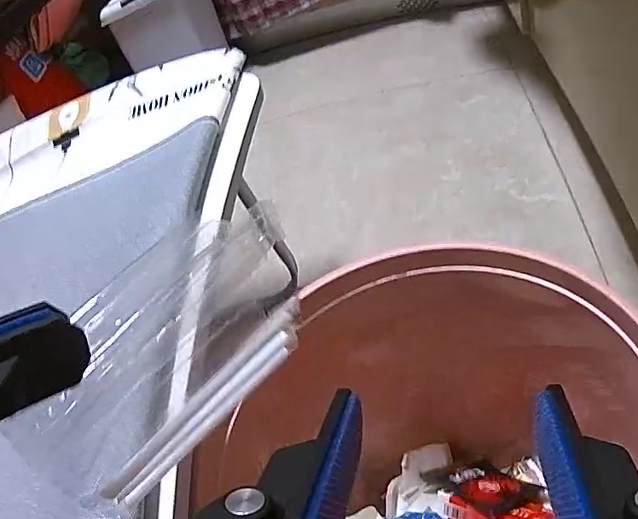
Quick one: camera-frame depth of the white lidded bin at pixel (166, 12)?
36.7 in.
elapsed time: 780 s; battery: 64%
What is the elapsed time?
780 s
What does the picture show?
A gripper is held over a reddish-pink bin with wrappers in it, next to a grey and white surface with a clear plastic bag over it.
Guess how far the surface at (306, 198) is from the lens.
33.0 in.
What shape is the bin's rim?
The bin's rim is round.
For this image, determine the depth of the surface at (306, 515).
3.1 in.
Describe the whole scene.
A large reddish-pink bin with some crumpled wrappers inside stands on a grey tiled floor, with black and blue gripper fingers in front of it. To the left, a clear plastic bag with white stick-like items lies over the edge of a grey and white padded surface. Behind that are a white container and some red and green items.
